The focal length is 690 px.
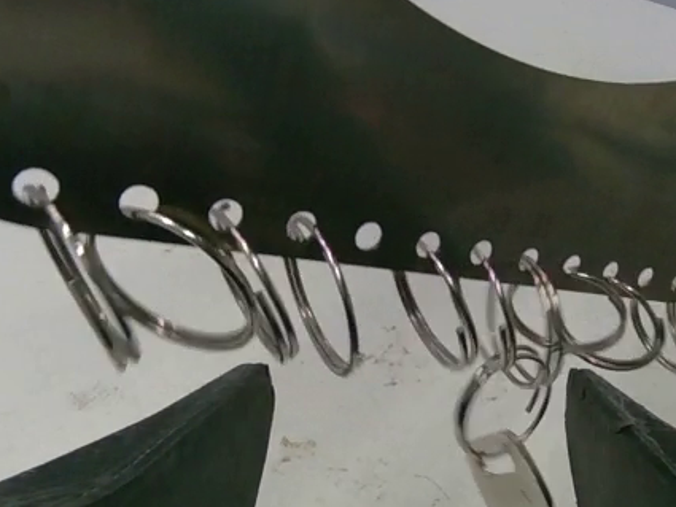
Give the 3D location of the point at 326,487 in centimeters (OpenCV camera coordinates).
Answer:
(-0.4, 9.6, 28.1)

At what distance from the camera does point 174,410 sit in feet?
0.382

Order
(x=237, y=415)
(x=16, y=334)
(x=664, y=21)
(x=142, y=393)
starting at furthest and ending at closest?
(x=664, y=21), (x=16, y=334), (x=142, y=393), (x=237, y=415)

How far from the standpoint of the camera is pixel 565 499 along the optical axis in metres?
0.269

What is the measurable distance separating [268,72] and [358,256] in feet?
0.095

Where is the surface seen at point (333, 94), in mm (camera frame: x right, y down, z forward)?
(0, -19, 87)

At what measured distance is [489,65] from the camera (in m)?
0.093

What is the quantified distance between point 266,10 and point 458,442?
24.3 centimetres

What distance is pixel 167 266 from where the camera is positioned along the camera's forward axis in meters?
0.389

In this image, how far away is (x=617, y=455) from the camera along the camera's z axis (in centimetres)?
9.6

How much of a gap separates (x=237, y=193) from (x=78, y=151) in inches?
0.71

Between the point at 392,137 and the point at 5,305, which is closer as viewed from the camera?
the point at 392,137

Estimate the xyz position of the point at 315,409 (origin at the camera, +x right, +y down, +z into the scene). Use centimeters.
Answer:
(-0.9, 7.0, 31.1)

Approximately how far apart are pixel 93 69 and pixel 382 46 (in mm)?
33

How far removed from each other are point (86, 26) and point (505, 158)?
56mm

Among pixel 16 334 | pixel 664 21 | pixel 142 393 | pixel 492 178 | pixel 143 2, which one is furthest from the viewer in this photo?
pixel 664 21

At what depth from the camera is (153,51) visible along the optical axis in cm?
7.8

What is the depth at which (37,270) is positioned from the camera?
15.40 inches

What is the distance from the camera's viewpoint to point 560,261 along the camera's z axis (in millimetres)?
114

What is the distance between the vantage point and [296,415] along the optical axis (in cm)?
30.9

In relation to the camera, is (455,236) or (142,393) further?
(142,393)

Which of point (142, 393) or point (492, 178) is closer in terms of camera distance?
point (492, 178)
